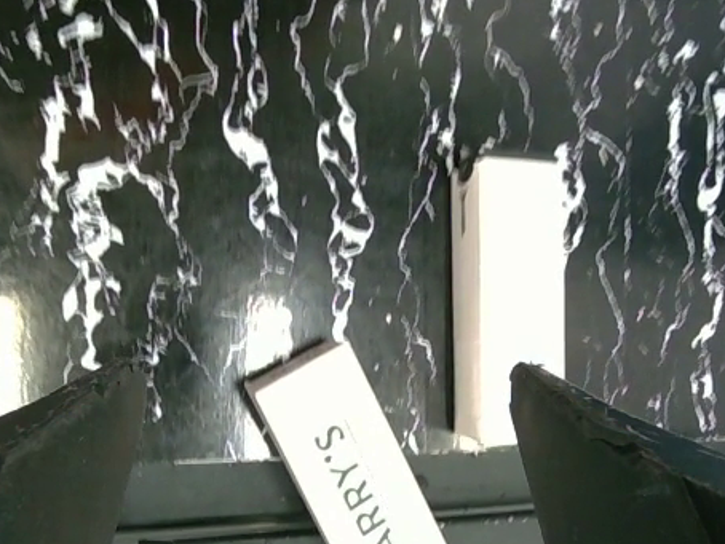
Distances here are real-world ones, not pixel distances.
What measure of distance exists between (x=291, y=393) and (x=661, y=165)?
12.69 inches

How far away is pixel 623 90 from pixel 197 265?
32.3cm

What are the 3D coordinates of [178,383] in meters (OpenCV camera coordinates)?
(-0.099, 0.060, 0.329)

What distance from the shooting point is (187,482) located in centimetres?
33.4

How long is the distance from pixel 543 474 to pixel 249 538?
0.829 feet

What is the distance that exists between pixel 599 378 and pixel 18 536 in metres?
0.404

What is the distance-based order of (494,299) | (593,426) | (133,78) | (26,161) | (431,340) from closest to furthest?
(593,426) → (26,161) → (133,78) → (494,299) → (431,340)

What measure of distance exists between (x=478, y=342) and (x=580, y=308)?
0.105m

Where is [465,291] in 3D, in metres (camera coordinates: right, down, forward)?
(0.061, 0.012, 0.373)

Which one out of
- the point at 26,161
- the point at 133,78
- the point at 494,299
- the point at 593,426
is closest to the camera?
the point at 593,426

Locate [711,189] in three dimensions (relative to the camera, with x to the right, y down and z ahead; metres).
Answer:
(0.261, -0.062, 0.475)

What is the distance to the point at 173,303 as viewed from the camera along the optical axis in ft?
1.085

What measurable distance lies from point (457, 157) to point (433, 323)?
0.106 metres

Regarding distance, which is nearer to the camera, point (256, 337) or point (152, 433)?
point (152, 433)

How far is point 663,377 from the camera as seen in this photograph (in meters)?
0.448

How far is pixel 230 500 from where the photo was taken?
1.128ft

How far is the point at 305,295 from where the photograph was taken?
0.358 metres

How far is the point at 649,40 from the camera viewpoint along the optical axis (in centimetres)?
46.3

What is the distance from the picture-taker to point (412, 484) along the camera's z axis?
33.7cm

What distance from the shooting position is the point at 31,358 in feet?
0.997

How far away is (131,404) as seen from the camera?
13.4 cm

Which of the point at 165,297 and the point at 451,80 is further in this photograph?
the point at 451,80

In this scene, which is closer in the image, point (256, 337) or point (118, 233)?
point (118, 233)
